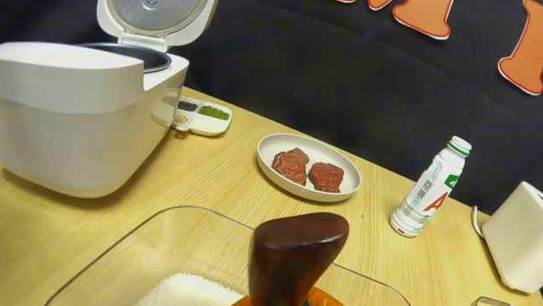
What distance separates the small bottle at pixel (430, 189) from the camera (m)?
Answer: around 0.383 m
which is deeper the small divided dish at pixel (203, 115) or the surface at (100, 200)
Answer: the small divided dish at pixel (203, 115)
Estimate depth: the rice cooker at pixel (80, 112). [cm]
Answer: around 20.8 cm
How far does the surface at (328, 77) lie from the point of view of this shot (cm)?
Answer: around 69.8 cm
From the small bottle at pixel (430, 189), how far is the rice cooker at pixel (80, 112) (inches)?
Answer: around 18.1 in
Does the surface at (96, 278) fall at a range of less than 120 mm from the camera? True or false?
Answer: false
